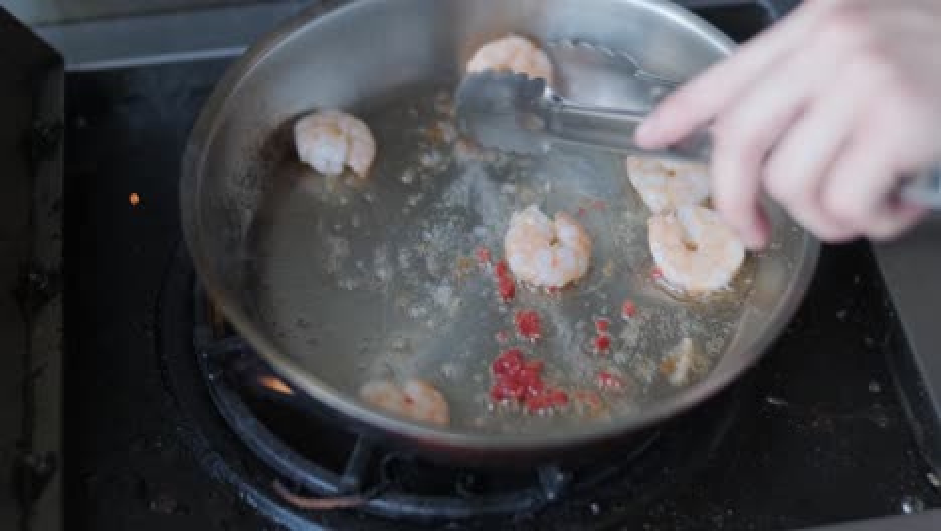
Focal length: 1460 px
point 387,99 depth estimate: 67.3 centimetres
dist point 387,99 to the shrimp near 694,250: 16.3 centimetres
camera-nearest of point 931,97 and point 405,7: point 931,97
